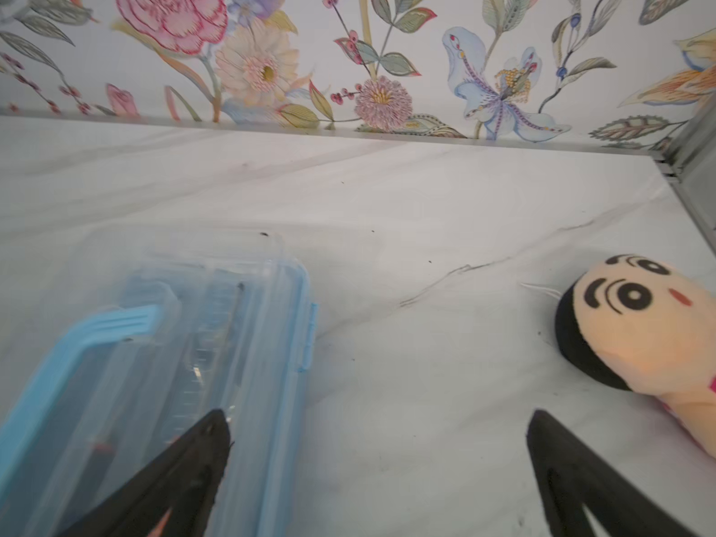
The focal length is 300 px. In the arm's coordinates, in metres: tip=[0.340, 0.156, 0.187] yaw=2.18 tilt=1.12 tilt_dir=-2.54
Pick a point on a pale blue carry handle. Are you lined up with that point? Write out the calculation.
Pale blue carry handle: pixel (111, 326)
Spot straight below the gripper: (372, 476)
Gap right in the image ≈ -0.148 m
Gap up in the image ≈ 0.059 m
Image right, in the arm's axes = (cos(yaw), sin(yaw)) = (cos(2.18), sin(2.18)) = (-0.572, 0.820)
Image up, in the arm's axes = (-sin(yaw), cos(yaw)) = (-0.820, -0.572)
Move = gap right × image right + gap up × image up = -0.148 × (-0.572, 0.820) + 0.059 × (-0.820, -0.572) = (0.036, -0.155) m
Target = tip + move = (0.340, 0.156) + (0.036, -0.155) = (0.376, 0.001) m
Distance to move = √(0.036² + (-0.155)²) = 0.159 m
Lined up (within 0.02 m)? 0.159 ≥ 0.02, so no
